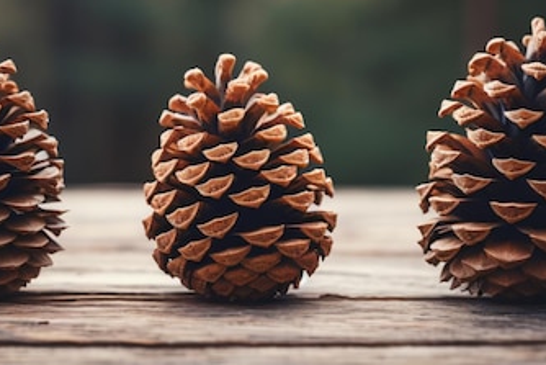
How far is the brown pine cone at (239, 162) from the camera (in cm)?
45.5
